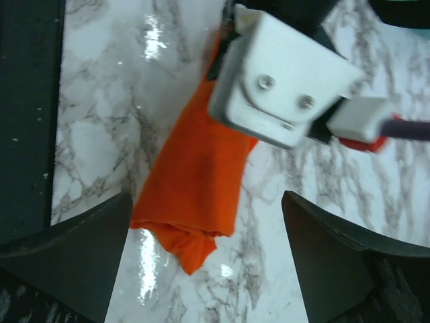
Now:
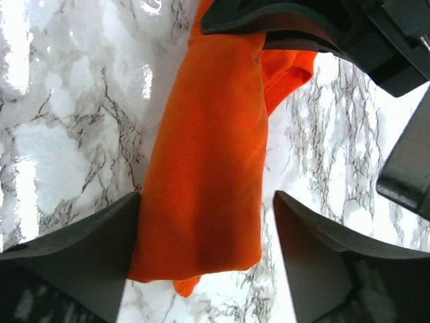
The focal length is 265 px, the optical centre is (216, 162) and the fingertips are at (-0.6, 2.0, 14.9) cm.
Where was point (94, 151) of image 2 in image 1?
[122, 143]
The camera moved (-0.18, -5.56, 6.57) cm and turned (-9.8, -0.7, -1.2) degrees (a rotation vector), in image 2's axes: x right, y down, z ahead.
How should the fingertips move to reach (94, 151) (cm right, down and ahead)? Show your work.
Same point in image 1: (122, 143)
Lens distortion: small
With the camera's turn undone = (122, 143) rotated by (9.8, 0.7, 1.2) degrees = (124, 95)
Disparity in y = 95 − 151 = -56 px
Pixels from centre = 95 − 162 = -67 px
Depth = (focal length × move down − pixels from centre × move ahead) ÷ disparity = (265 × (-5.56) − (-67) × 6.57) ÷ (-56) = (-1473.4 − (-440.19)) ÷ (-56) = -1033.21 ÷ (-56) = 18.5 cm
Right of the camera = (x − centre x) × depth ÷ focal length = (94 − 216) × 18.5 ÷ 265 = -8.5 cm
Down from the camera = (y − centre y) × depth ÷ focal length = (151 − 162) × 18.5 ÷ 265 = -0.8 cm
Offset = (right, down, depth) − fingertips = (-8.5, -0.8, 18.5) − (-0.6, 2.0, 14.9) = (-7.9, -2.8, 3.6) cm
If I closed now, would that point be between the fingertips? no
